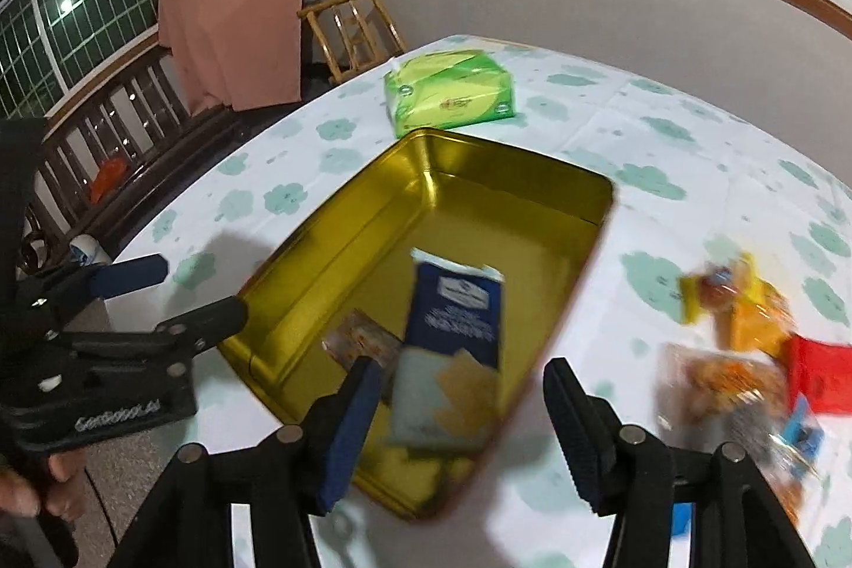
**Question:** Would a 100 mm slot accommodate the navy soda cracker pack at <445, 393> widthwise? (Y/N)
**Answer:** Y

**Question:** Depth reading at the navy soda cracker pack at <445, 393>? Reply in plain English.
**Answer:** Looks like 174 mm.

